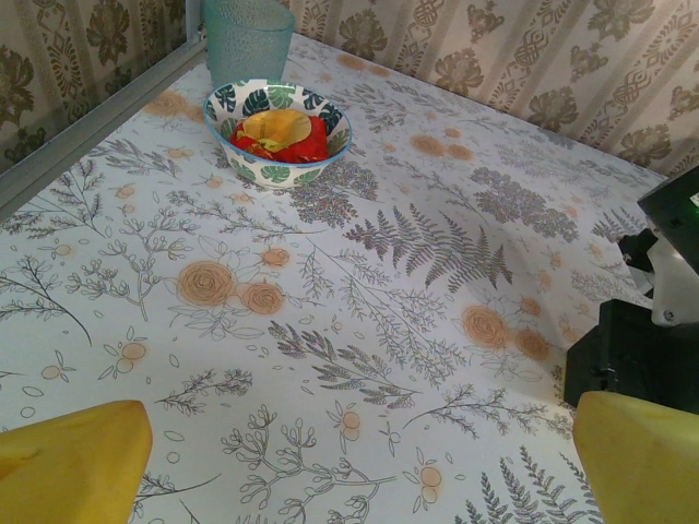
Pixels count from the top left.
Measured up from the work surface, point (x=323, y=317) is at 0.0 inches.
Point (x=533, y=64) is 2.7 inches above the work surface.
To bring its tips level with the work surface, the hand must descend 6.6 inches.
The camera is 10.2 inches above the work surface.
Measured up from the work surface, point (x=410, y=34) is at 1.9 inches.
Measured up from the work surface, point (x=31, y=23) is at 2.0 inches.
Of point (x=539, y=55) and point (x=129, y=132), point (x=539, y=55) is higher.
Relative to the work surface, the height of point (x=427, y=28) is 2.4 inches.
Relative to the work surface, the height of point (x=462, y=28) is 3.0 inches.
